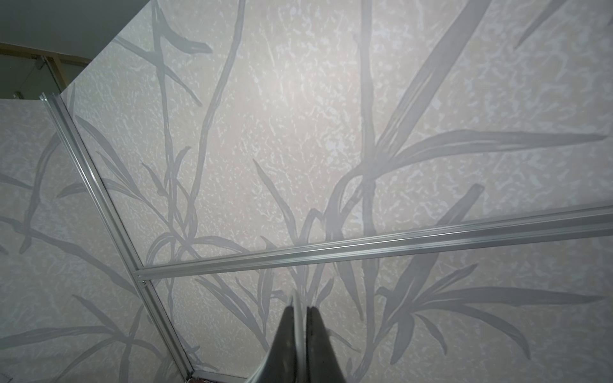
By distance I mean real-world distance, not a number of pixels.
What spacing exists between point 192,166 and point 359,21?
44.8 centimetres

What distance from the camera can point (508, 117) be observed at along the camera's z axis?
30.2 cm

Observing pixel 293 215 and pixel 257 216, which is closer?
pixel 293 215

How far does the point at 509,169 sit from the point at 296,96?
35.0 centimetres

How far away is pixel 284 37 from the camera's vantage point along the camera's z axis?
0.37 meters

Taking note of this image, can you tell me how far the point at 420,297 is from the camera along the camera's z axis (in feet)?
1.39

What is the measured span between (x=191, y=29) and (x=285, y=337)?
1.763 ft

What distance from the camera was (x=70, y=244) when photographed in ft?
2.00

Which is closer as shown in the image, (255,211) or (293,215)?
(293,215)

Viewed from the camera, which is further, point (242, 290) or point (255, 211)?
point (242, 290)

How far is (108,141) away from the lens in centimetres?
61.3

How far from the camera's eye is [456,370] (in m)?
0.43

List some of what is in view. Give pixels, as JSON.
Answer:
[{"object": "thin pale cable", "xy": [300, 318]}]

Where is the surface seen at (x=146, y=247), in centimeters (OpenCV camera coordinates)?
(-49.1, 16.4, 69.7)

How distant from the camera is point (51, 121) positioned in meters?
0.62

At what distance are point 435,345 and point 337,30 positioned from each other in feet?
1.91

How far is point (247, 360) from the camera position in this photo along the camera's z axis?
674mm

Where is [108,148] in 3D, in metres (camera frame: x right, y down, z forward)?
(-0.547, -0.121, 0.623)
